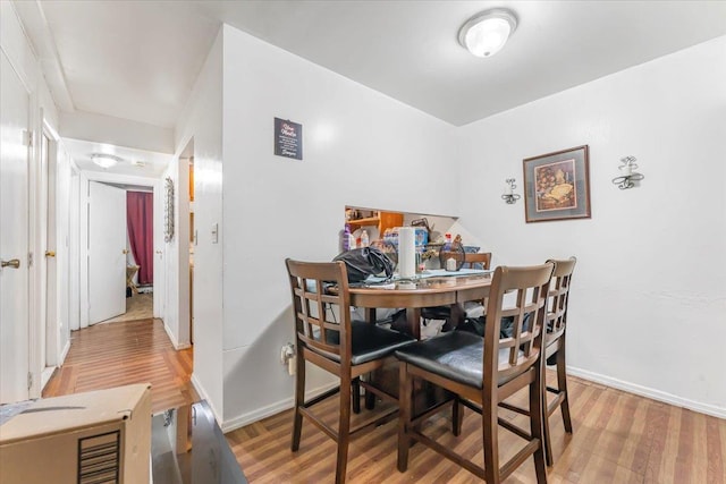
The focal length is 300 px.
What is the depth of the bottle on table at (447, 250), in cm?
247.3
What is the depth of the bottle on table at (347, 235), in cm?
223.2
